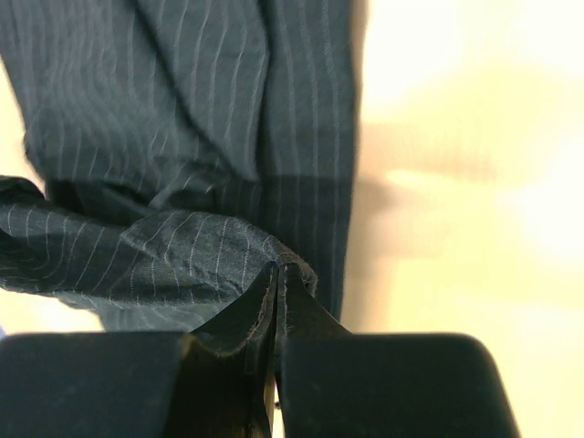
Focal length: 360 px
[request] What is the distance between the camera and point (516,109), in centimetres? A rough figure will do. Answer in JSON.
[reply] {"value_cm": 14}
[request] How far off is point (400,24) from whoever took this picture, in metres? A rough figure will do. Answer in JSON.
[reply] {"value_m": 0.14}
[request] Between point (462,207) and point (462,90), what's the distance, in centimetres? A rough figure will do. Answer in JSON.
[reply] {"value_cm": 5}
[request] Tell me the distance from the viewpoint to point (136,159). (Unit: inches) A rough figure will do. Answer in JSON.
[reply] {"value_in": 9}
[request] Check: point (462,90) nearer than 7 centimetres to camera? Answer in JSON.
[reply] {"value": false}
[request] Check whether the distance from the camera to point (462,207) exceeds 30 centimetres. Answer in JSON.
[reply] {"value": false}
